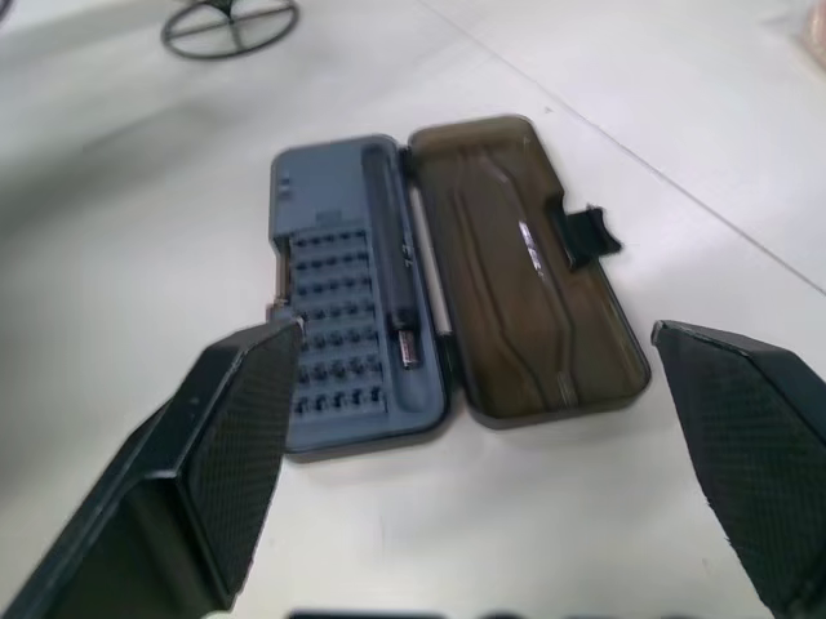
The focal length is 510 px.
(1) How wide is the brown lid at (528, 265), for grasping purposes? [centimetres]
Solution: My estimate is 10.0 cm.
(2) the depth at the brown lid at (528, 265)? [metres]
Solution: It's roughly 0.276 m from the lens.
